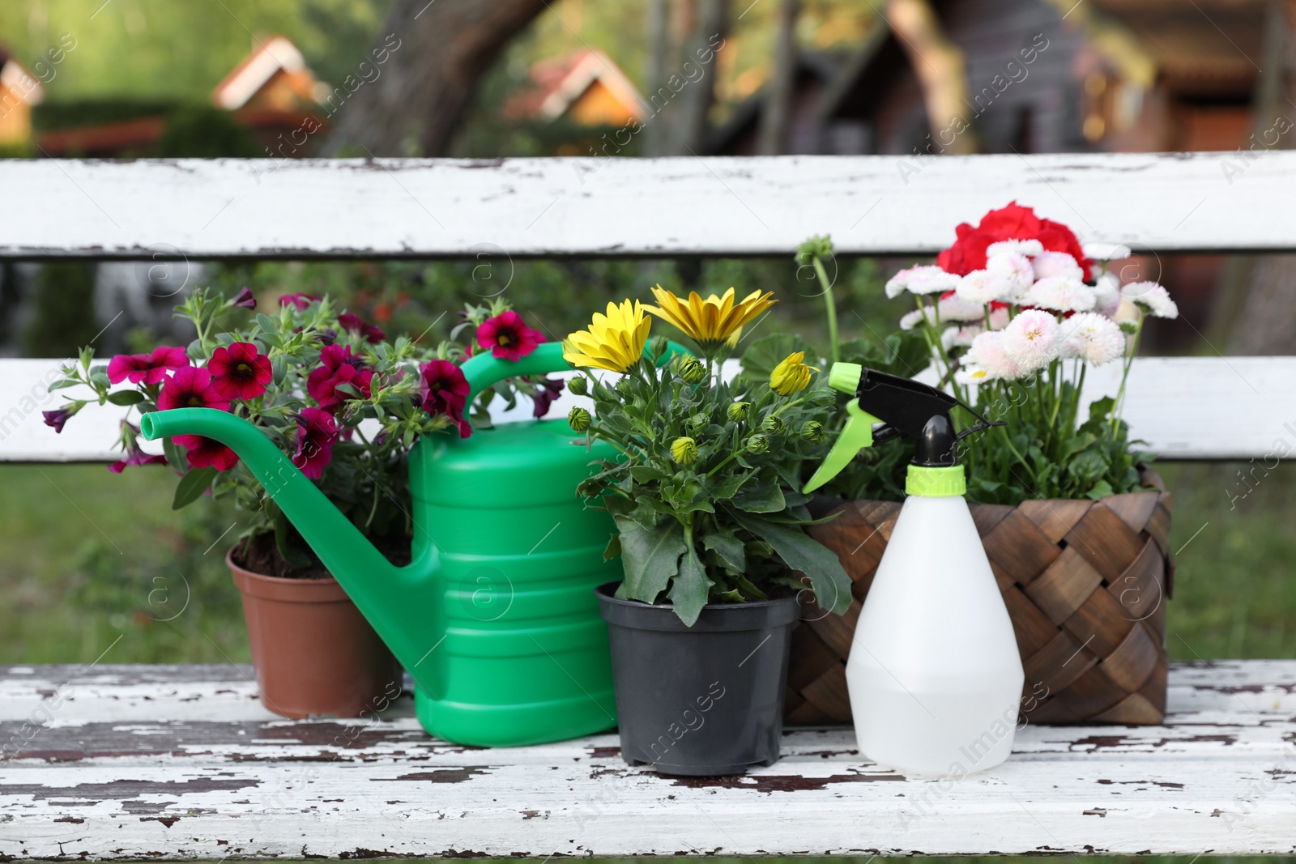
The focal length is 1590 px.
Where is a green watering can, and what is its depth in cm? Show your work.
Pixel: (471, 568)
Edge pixels: (175, 408), (615, 704)
Size in pixels = √((615 - 175)² + (704 - 408)²) = 530 px
Real size ≈ 32.7 cm
Distance from the camera = focal length · real size / size in pixels = 1590 · 32.7 / 530 = 98.1 cm
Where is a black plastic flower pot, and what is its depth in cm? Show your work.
Pixel: (699, 683)
Edge pixels: (608, 641), (782, 714)
Size in pixels = √((782 - 608)² + (714 - 641)²) = 189 px
Real size ≈ 11.1 cm
Distance from the camera = focal length · real size / size in pixels = 1590 · 11.1 / 189 = 93.4 cm
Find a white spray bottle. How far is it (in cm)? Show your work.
Pixel: (926, 596)
Edge pixels: (894, 378), (949, 775)
Size in pixels = √((949 - 894)² + (775 - 378)²) = 401 px
Real size ≈ 23.6 cm
Distance from the camera = focal length · real size / size in pixels = 1590 · 23.6 / 401 = 93.6 cm
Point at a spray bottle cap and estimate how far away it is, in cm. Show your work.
Pixel: (898, 420)
Edge pixels: (829, 384), (961, 466)
Size in pixels = √((961 - 829)² + (466 - 384)²) = 155 px
Real size ≈ 9.4 cm
Distance from the camera = focal length · real size / size in pixels = 1590 · 9.4 / 155 = 96.4 cm
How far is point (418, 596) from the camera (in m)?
0.99
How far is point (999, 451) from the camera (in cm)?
104.9
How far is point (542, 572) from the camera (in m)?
0.98
